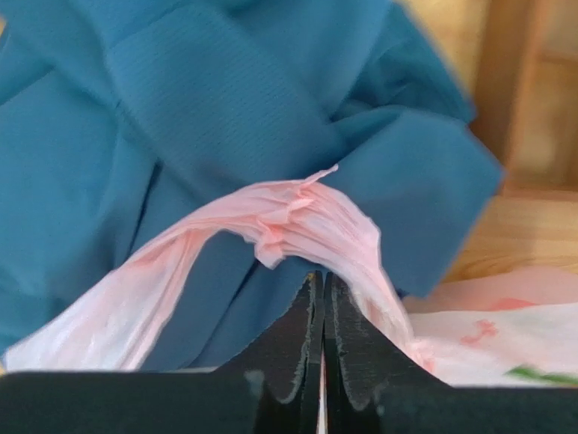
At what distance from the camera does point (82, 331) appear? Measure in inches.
around 7.3 in
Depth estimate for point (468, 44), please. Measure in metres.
around 0.305 m
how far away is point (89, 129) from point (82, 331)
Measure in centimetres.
around 8.5 cm
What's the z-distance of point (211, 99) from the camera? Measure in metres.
around 0.201 m
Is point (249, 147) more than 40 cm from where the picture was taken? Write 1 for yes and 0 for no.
0
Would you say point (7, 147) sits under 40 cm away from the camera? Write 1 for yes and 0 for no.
1
